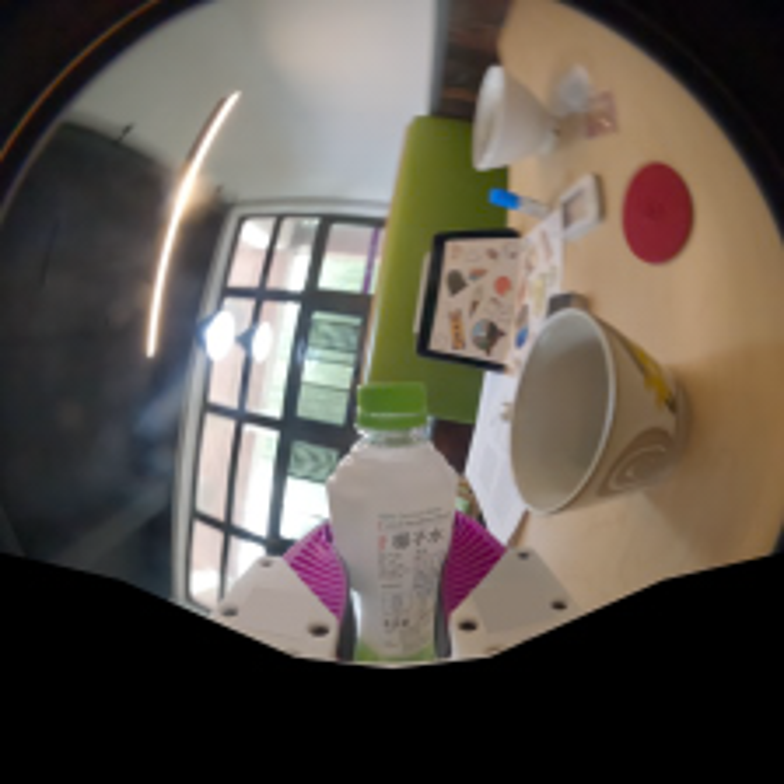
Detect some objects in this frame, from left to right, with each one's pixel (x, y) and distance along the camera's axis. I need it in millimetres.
1. green bench: [439, 187]; 978 mm
2. sticker sheet: [474, 316]; 492 mm
3. blue marker: [512, 201]; 325 mm
4. sticker sheet: [540, 250]; 349 mm
5. white square frame: [589, 187]; 200 mm
6. white paper cup: [596, 418]; 166 mm

